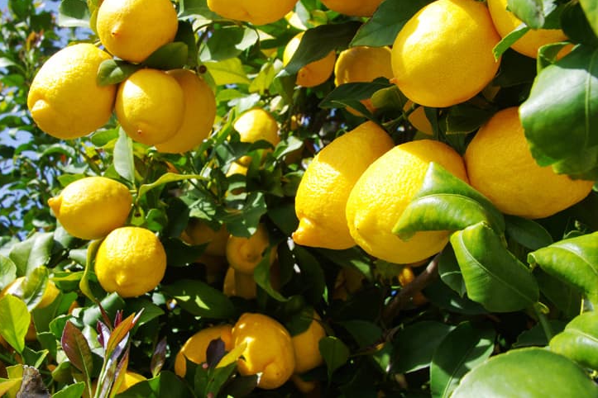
Measured from the camera, the glossy green leaf located at (446, 206) is 45 cm away.
Measured from the camera, the ripe lemon located at (336, 186) is 56 cm away.
Measured from the camera, the spot at pixel (460, 210) is 45 cm away.
Measured from the camera, the spot at pixel (566, 141) is 41 cm away.
Measured from the camera, the spot at pixel (461, 336) is 58 cm away.
Measured from the camera, the spot at pixel (207, 307) is 75 cm away.
The real-world distance between the glossy green leaf located at (446, 206) and the ripe lemon located at (336, 186) is approximately 12 cm.
The actual distance between the spot at pixel (461, 336) and the spot at pixel (207, 307) is close to 25 cm.
